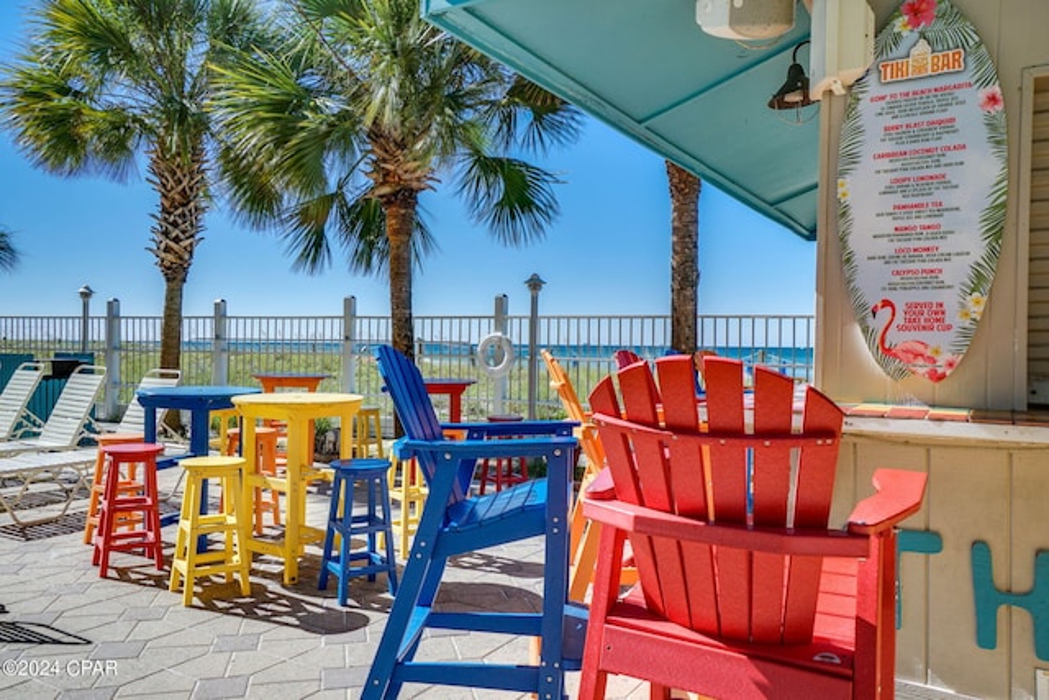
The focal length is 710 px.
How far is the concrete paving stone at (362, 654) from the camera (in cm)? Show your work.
Endpoints: (346, 649), (377, 649)
Physical span ≈ 12.5 cm
Span in pixels = 377 − 346 = 31 px
Depth = focal length × physical span ÷ span in pixels = 710 × 12.5 ÷ 31 = 286.3 cm
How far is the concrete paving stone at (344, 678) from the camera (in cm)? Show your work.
Endpoints: (320, 679), (366, 676)
Physical span ≈ 17.1 cm
Span in pixels = √((366 − 320)² + (679 − 676)²) = 46 px
Depth = focal length × physical span ÷ span in pixels = 710 × 17.1 ÷ 46 = 263.9 cm
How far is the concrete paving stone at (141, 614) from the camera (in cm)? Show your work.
Endpoints: (123, 614), (165, 614)
Physical span ≈ 19.6 cm
Span in pixels = 165 − 123 = 42 px
Depth = focal length × physical span ÷ span in pixels = 710 × 19.6 ÷ 42 = 331.3 cm
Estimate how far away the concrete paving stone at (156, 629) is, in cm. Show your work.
Endpoints: (133, 629), (183, 630)
Physical span ≈ 21.8 cm
Span in pixels = √((183 − 133)² + (630 − 629)²) = 50 px
Depth = focal length × physical span ÷ span in pixels = 710 × 21.8 ÷ 50 = 309.6 cm
